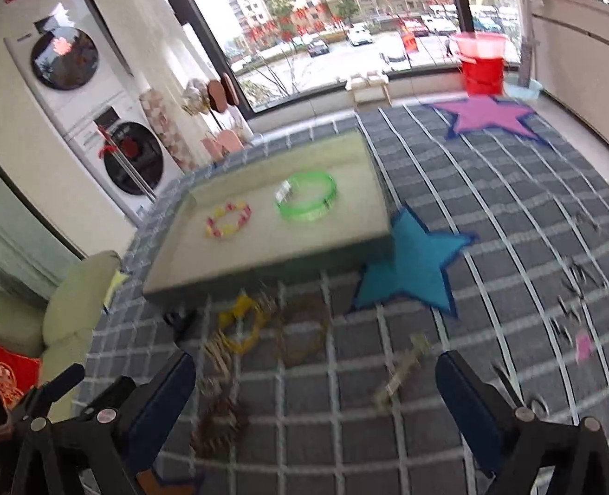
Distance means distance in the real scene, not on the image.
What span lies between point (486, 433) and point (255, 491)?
181 mm

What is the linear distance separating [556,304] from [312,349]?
0.677ft

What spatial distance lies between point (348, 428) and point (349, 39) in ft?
7.040

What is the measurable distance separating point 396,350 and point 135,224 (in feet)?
5.435

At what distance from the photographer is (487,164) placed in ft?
0.920

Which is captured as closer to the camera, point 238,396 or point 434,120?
point 238,396

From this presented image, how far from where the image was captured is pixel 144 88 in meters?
1.611

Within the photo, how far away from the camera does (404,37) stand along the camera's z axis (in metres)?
1.503

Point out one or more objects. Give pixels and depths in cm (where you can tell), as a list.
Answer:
- checked cloth [369,442]: 15.4 cm
- shallow beige tray [249,260]

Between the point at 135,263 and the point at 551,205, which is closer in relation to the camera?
the point at 551,205

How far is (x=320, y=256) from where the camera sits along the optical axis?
0.245 meters

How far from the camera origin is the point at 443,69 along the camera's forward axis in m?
1.537

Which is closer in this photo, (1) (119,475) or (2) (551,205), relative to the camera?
(1) (119,475)

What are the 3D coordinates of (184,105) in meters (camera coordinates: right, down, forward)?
(-0.831, -0.995, 1.679)

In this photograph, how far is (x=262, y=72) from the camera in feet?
5.977

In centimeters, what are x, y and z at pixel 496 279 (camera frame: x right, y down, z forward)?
(15.7, 2.3, 19.5)

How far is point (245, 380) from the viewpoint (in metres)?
0.219

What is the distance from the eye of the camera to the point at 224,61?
5.618 feet
